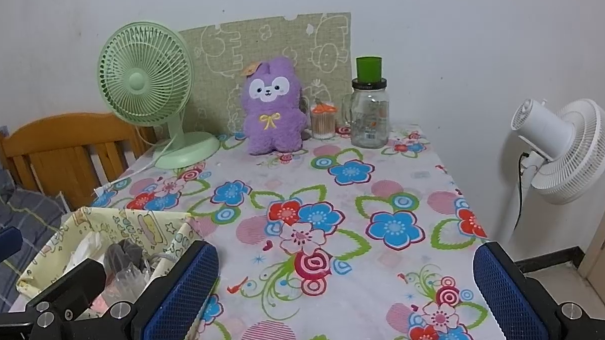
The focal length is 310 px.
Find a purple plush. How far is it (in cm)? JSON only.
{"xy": [270, 94], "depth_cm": 63.5}
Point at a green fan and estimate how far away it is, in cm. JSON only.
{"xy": [145, 71], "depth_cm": 47.0}
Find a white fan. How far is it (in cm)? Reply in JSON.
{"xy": [571, 141], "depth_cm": 59.8}
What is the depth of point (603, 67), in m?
0.711
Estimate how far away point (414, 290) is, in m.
0.315
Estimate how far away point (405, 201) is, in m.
0.474
